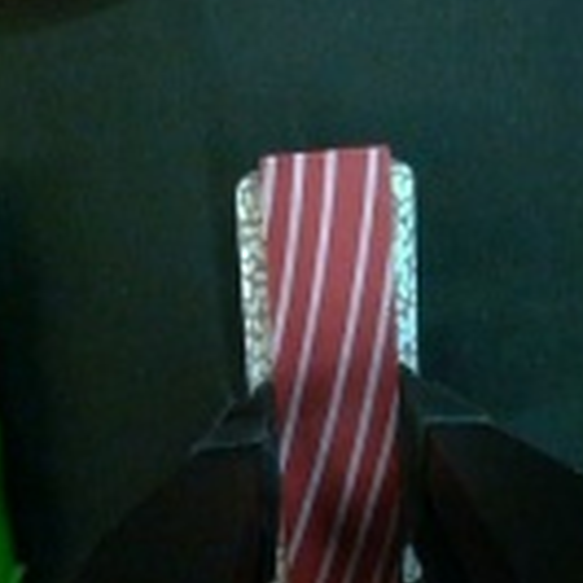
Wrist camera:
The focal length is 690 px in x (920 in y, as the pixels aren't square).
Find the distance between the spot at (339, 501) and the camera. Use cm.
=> approximately 12.9 cm
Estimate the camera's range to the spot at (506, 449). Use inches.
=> approximately 4.1 in
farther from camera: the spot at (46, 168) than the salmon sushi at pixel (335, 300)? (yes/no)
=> yes
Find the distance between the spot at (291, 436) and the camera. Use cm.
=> approximately 12.8 cm
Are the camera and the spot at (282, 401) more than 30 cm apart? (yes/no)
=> no
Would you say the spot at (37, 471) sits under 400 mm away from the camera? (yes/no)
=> yes
